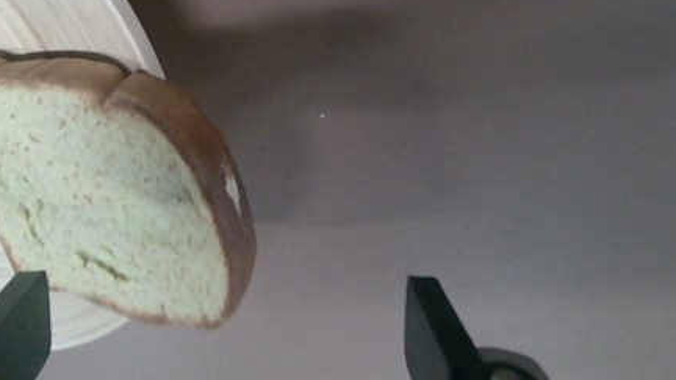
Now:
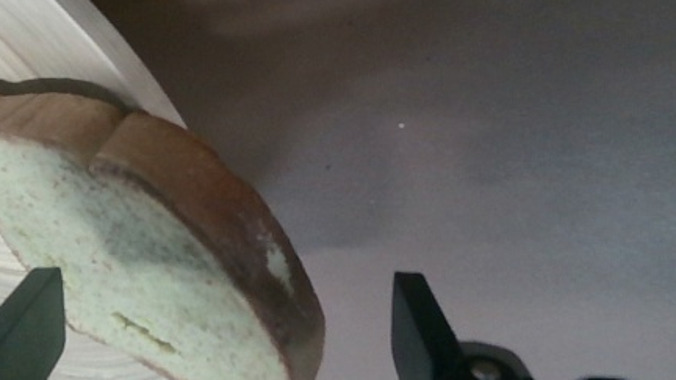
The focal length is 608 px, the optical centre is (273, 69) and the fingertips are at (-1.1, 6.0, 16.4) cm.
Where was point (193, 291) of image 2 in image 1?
[163, 210]
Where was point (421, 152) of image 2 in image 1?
[335, 140]
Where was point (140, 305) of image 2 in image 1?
[109, 235]
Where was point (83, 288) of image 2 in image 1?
[54, 229]
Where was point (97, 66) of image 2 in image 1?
[112, 36]
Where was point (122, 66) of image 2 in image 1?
[134, 36]
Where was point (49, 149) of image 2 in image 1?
[70, 91]
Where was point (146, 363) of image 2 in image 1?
[96, 301]
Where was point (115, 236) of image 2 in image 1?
[105, 167]
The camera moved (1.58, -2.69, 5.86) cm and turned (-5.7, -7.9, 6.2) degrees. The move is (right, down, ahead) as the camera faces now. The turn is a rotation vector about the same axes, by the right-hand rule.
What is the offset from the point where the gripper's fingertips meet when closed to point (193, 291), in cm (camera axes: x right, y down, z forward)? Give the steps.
Same point in image 1: (163, 210)
Lens distortion: small
Corrected for the turn = (163, 210) rotated by (5.7, 7.9, -6.2) degrees = (261, 152)
Disparity in y = 152 − 291 = -139 px
Pixels from centre = 152 − 69 = 83 px
Depth = (focal length × move down − pixels from centre × move ahead) ÷ disparity = (608 × (-2.69) − 83 × 5.86) ÷ (-139) = (-1635.52 − 486.38) ÷ (-139) = -2121.9 ÷ (-139) = 15.3 cm
Right of the camera = (x − centre x) × depth ÷ focal length = (193 − 273) × 15.3 ÷ 608 = -2.0 cm
Down from the camera = (y − centre y) × depth ÷ focal length = (291 − 69) × 15.3 ÷ 608 = 5.6 cm
From the fingertips = (right, down, depth) − fingertips = (-2.0, 5.6, 15.3) − (-1.1, 6.0, 16.4) = (-0.9, -0.4, -1.1) cm
Between the fingers? yes
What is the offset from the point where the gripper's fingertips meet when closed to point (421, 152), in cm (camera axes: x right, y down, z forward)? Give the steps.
Same point in image 1: (335, 140)
Lens distortion: small
Corrected for the turn = (335, 140) rotated by (5.7, 7.9, -6.2) degrees = (425, 68)
Disparity in y = 68 − 152 = -84 px
Pixels from centre = 68 − 69 = -1 px
Depth = (focal length × move down − pixels from centre × move ahead) ÷ disparity = (608 × (-2.69) − (-1) × 5.86) ÷ (-84) = (-1635.52 − (-5.86)) ÷ (-84) = -1629.66 ÷ (-84) = 19.4 cm
Right of the camera = (x − centre x) × depth ÷ focal length = (421 − 273) × 19.4 ÷ 608 = 4.7 cm
Down from the camera = (y − centre y) × depth ÷ focal length = (152 − 69) × 19.4 ÷ 608 = 2.6 cm
From the fingertips = (right, down, depth) − fingertips = (4.7, 2.6, 19.4) − (-1.1, 6.0, 16.4) = (5.8, -3.4, 3.0) cm
Between the fingers? no
